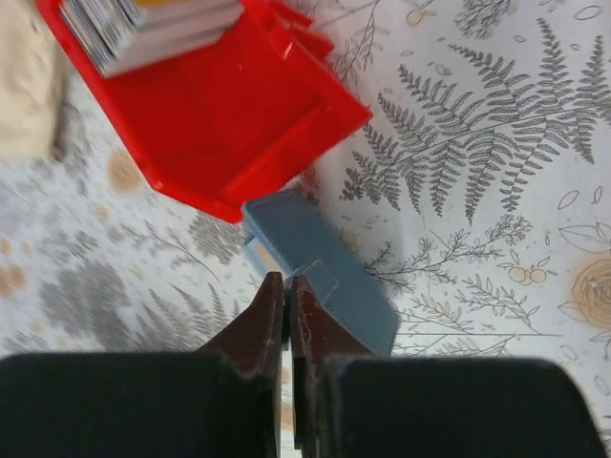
Seen from the camera, point (244, 109) lies at a depth of 29cm.
Measured in 3D, the distance from point (244, 109) to point (333, 118) is 9cm.
distance from point (226, 277) to point (602, 81) is roughly 27cm
